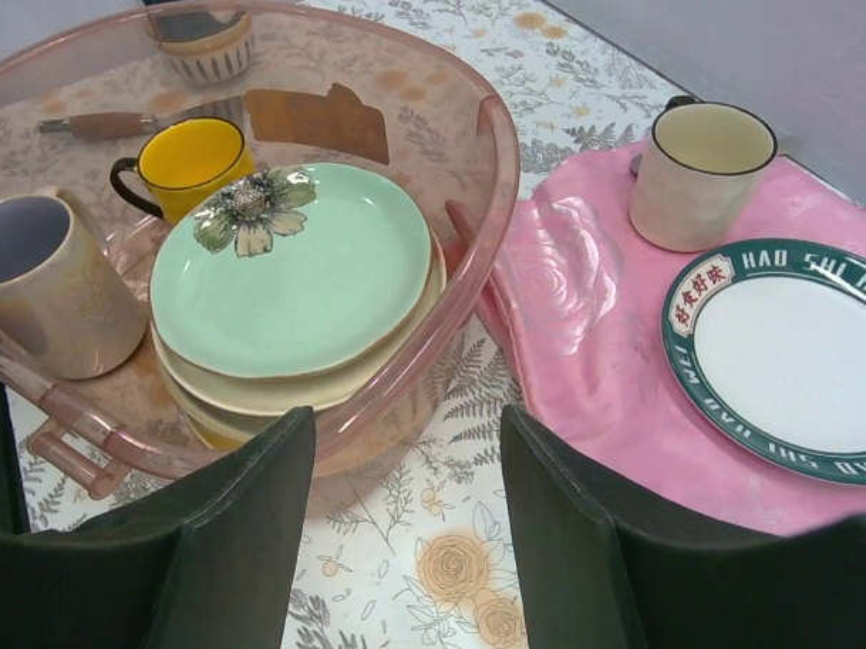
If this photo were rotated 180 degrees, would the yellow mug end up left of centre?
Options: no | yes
no
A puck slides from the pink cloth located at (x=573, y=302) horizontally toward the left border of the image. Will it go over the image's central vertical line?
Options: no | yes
yes
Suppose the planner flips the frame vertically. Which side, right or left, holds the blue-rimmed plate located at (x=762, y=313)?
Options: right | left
right
